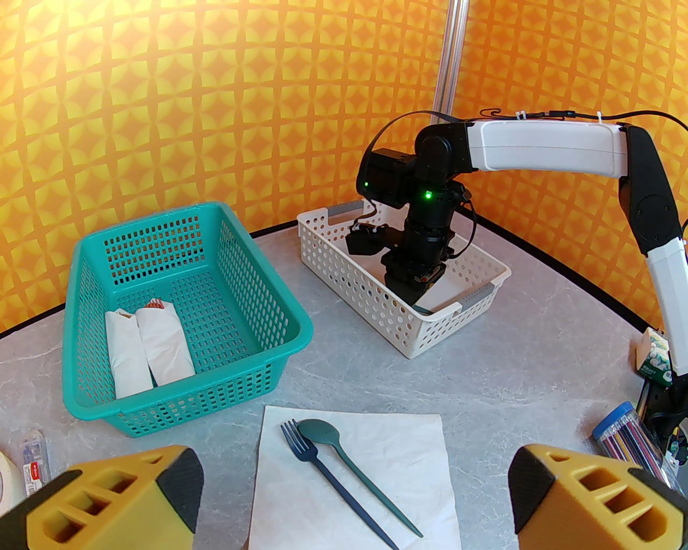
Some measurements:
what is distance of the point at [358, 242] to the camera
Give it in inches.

Approximately 21 in.

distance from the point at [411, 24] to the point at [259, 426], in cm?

Approximately 83 cm.

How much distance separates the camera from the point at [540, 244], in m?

I'd estimate 0.77 m.

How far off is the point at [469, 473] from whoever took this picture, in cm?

I'd say 33 cm.

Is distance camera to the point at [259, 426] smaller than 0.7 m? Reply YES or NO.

YES

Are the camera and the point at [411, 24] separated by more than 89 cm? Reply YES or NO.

NO

